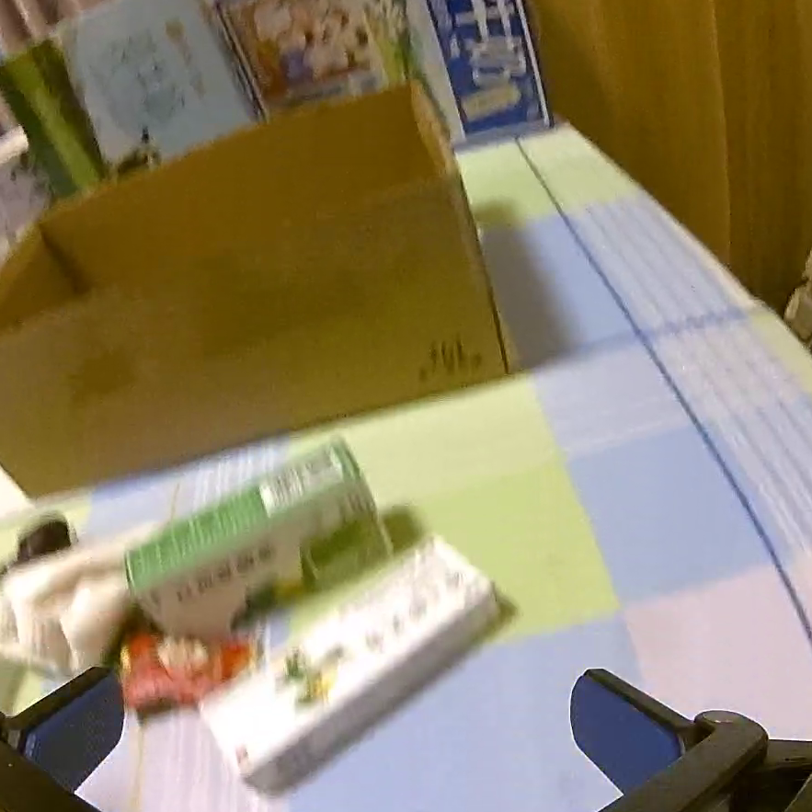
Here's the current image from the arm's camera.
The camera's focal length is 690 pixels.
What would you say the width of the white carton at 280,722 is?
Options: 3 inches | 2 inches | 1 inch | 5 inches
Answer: 2 inches
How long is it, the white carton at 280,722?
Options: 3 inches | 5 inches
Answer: 5 inches
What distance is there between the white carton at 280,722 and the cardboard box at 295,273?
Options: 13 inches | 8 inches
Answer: 8 inches
